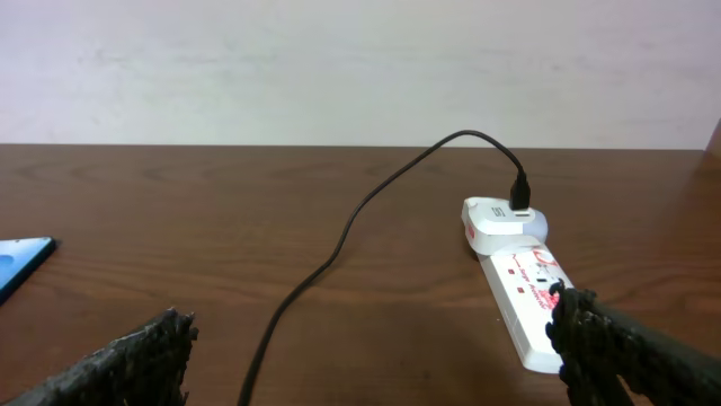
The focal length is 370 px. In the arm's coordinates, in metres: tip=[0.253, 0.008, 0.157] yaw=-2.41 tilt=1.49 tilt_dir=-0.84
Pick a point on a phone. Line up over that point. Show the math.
Phone: pixel (24, 253)
Spot straight below the gripper: below the image
Gap right in the image ≈ -0.338 m
Gap up in the image ≈ 0.225 m
Image right, in the arm's axes = (cos(yaw), sin(yaw)) = (cos(-2.41), sin(-2.41)) = (-0.744, -0.668)
Image up, in the arm's axes = (-sin(yaw), cos(yaw)) = (0.668, -0.744)
Move = gap right × image right + gap up × image up = -0.338 × (-0.744, -0.668) + 0.225 × (0.668, -0.744) = (0.402, 0.058) m
Goal = tip + move = (0.253, 0.008) + (0.402, 0.058) = (0.655, 0.066) m
Length of the move = √(0.402² + 0.058²) = 0.406 m
Lined up before the move (within 0.02 m)? 0.406 ≥ 0.02, so no
